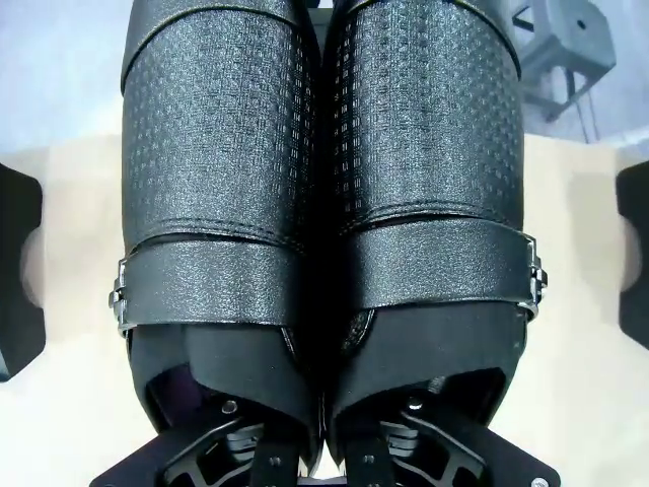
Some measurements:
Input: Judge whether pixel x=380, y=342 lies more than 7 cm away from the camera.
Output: Yes
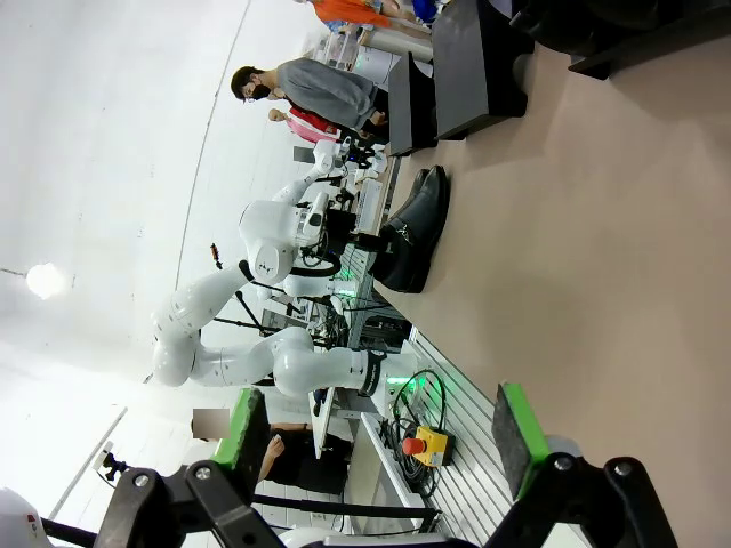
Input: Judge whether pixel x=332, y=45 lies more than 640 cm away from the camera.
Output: No
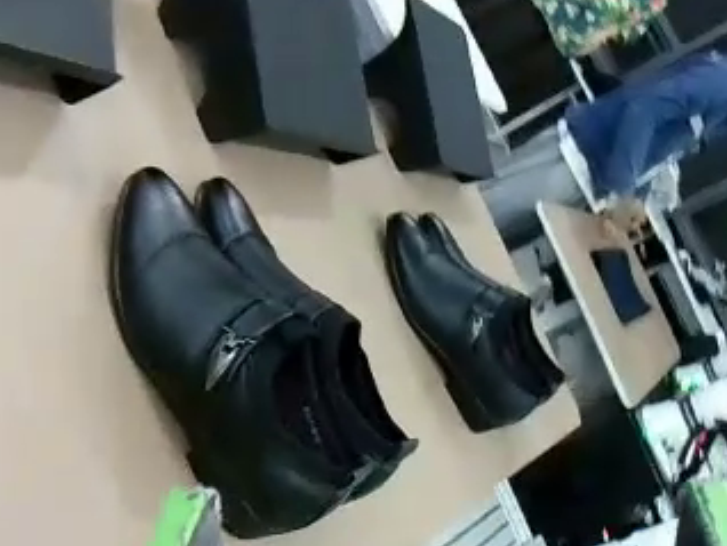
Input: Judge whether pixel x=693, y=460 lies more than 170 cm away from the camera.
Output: Yes
